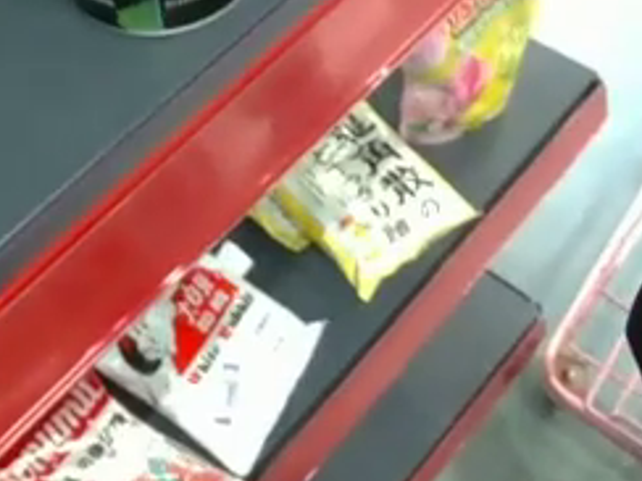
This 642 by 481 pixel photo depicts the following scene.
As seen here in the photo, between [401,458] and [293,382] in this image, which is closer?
[293,382]

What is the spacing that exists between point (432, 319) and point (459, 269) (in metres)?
0.049

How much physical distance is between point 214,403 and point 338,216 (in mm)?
191

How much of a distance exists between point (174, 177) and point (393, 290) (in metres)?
0.463

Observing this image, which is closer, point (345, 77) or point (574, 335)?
point (345, 77)

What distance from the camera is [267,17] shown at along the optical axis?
0.981 feet

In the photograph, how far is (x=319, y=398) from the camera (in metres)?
0.674

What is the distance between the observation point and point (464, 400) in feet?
3.627

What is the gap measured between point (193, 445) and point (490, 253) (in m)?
0.325

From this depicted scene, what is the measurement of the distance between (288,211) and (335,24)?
0.430 meters

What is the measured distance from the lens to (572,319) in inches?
44.91

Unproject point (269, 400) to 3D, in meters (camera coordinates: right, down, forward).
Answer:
(-0.039, 0.124, 0.655)

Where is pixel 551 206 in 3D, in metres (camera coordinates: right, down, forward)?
(0.346, -0.046, 1.359)

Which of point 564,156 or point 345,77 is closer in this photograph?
point 345,77

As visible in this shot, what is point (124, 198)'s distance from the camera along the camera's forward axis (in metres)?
0.268

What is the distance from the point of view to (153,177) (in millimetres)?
274

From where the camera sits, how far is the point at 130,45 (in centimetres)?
29.1

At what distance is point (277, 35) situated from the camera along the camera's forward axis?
298mm

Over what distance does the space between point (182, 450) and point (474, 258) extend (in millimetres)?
315

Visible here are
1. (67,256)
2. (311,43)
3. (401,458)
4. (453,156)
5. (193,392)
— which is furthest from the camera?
(401,458)

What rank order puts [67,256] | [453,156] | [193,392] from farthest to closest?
[453,156] > [193,392] > [67,256]

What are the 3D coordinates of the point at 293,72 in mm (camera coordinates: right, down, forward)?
(-10, -57, 305)

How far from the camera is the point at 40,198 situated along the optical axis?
260 millimetres
